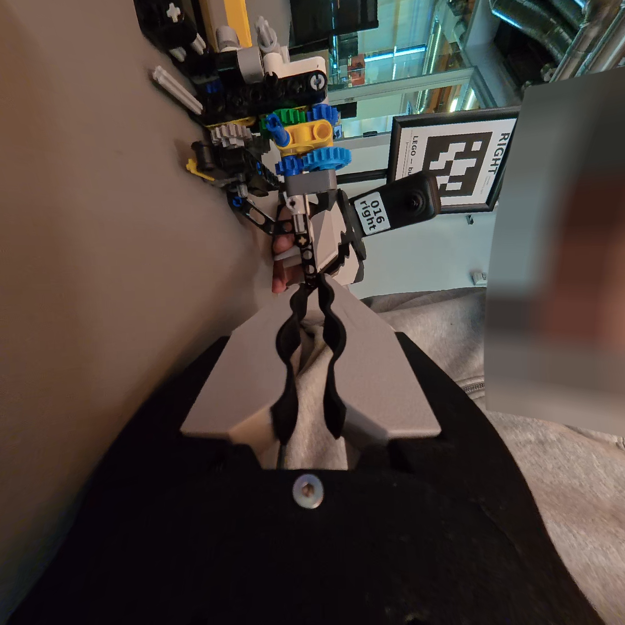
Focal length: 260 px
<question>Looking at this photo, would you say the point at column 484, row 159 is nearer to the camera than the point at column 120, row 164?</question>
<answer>No</answer>
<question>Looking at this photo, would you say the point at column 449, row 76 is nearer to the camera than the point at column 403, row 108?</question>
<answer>Yes</answer>
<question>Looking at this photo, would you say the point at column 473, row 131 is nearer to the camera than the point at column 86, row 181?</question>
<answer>No</answer>
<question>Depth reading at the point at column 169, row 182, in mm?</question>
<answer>Maybe 92 millimeters.</answer>
